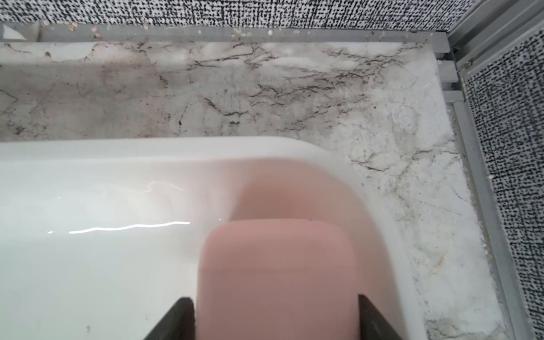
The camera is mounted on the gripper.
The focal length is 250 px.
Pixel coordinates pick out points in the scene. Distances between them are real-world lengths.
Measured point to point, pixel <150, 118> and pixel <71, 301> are 109mm apart.
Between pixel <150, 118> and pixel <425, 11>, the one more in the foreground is pixel <150, 118>.
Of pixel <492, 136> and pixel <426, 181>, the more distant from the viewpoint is pixel <492, 136>.
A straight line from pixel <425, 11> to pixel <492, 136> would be 135mm long.
